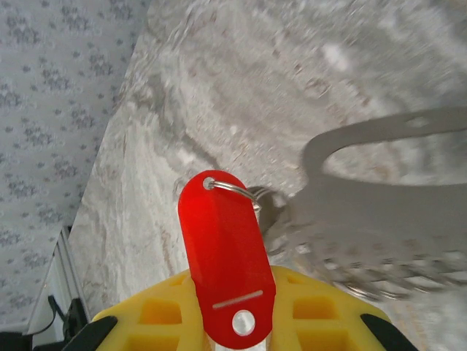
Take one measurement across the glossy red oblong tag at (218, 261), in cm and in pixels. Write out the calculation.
Real span: about 2.2 cm
Edge pixels: (190, 268), (264, 250)
Span in pixels = sqrt((264 - 190)^2 + (268 - 250)^2) = 76 px
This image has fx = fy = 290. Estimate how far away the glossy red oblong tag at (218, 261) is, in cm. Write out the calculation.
Distance = focal length * real span / span in pixels = 290 * 2.2 / 76 = 8.4 cm
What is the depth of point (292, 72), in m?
0.25
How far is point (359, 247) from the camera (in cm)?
18.0
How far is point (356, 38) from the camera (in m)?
0.21
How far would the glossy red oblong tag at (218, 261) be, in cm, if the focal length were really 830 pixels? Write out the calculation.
Distance = focal length * real span / span in pixels = 830 * 2.2 / 76 = 24.0 cm
